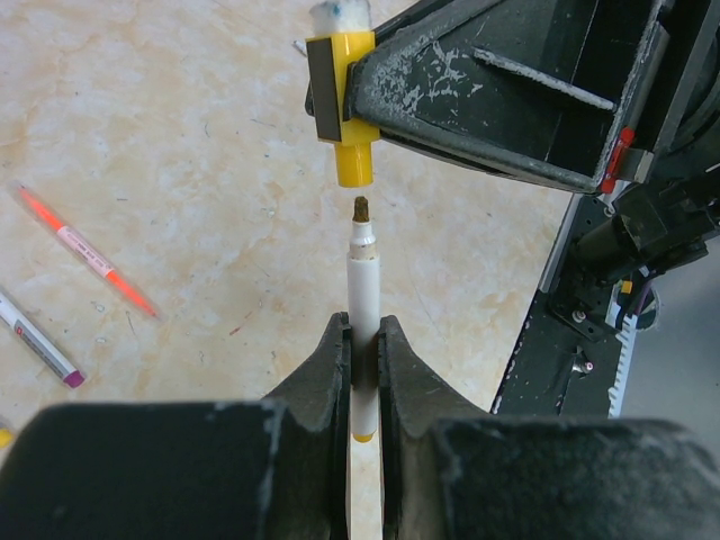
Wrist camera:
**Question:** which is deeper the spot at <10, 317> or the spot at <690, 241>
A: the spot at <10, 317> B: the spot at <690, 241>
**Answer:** B: the spot at <690, 241>

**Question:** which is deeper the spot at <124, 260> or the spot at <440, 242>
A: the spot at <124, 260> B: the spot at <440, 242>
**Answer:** B: the spot at <440, 242>

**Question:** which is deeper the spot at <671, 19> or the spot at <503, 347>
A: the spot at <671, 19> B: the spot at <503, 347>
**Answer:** B: the spot at <503, 347>

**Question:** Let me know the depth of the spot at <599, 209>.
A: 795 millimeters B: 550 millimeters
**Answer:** B: 550 millimeters

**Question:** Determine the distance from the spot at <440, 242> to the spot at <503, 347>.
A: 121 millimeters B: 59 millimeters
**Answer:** A: 121 millimeters

